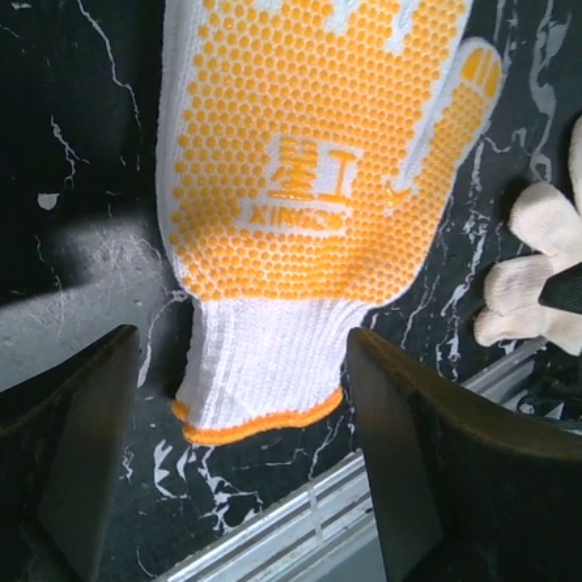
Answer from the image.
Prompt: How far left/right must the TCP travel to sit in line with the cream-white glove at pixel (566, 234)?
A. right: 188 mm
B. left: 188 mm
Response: A. right: 188 mm

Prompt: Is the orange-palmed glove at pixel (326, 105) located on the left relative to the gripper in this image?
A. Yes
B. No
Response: B. No

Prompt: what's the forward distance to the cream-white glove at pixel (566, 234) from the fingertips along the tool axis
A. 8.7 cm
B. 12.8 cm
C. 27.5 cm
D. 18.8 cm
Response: B. 12.8 cm

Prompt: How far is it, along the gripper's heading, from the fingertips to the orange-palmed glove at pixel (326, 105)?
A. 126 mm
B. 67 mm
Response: B. 67 mm

